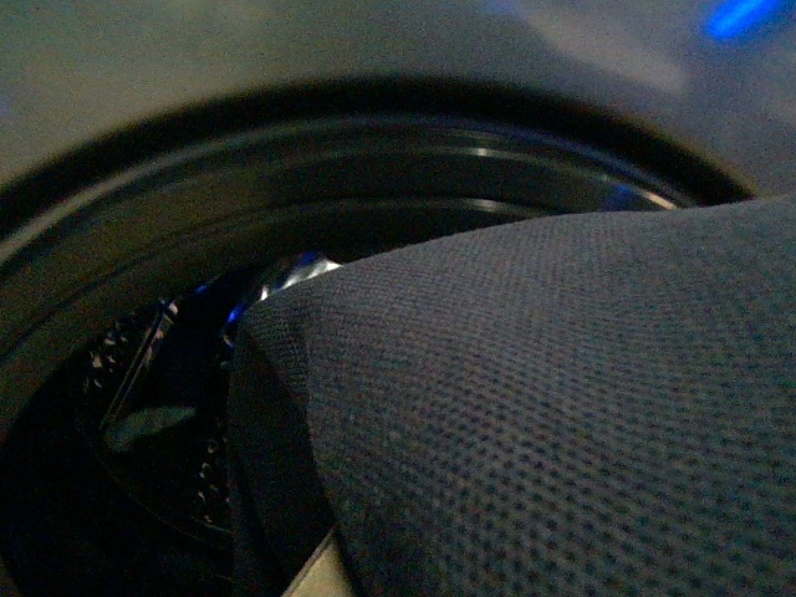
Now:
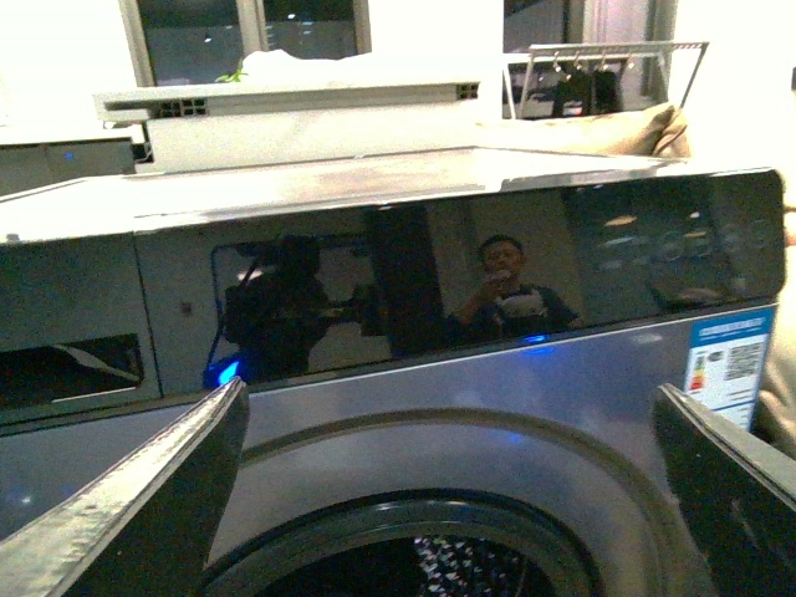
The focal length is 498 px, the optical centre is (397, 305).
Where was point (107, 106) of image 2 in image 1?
out of view
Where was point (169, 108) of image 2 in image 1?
out of view
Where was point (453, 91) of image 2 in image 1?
out of view
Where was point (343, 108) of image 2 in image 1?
out of view
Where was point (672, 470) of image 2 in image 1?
on the gripper
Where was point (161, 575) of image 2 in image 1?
on the gripper
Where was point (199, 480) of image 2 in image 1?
on the gripper
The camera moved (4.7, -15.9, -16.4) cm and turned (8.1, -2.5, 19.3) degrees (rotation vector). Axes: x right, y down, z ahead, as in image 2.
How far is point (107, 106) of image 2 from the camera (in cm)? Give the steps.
In image 1: out of view, so can't triangulate
Depth by eye ≈ 63.6 cm
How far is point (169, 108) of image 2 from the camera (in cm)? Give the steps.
In image 1: out of view, so can't triangulate
Depth by eye ≈ 64.6 cm
